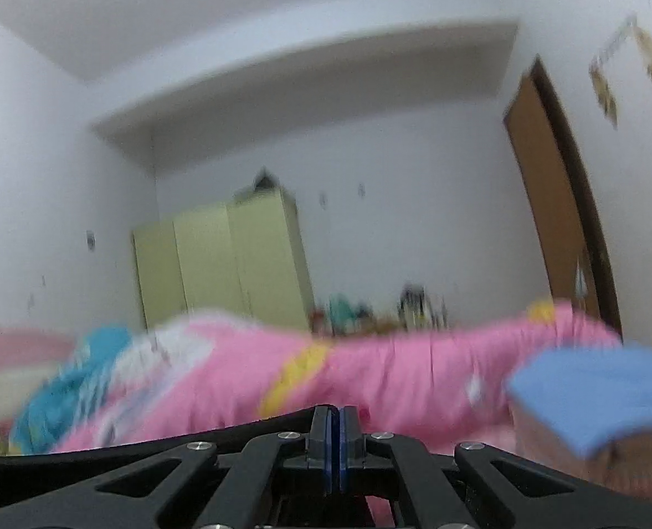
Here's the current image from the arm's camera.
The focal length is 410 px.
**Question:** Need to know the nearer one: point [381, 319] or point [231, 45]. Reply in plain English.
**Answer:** Point [231, 45] sits closer.

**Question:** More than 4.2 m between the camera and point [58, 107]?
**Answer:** No

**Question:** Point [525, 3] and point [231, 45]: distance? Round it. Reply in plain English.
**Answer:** The distance is about 1.7 m.

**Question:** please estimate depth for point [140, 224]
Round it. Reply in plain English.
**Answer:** The depth is 2.7 m.

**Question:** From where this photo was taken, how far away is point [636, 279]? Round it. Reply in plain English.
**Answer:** It's 1.5 m away.

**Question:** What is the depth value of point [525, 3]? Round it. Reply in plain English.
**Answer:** Approximately 1.8 m.

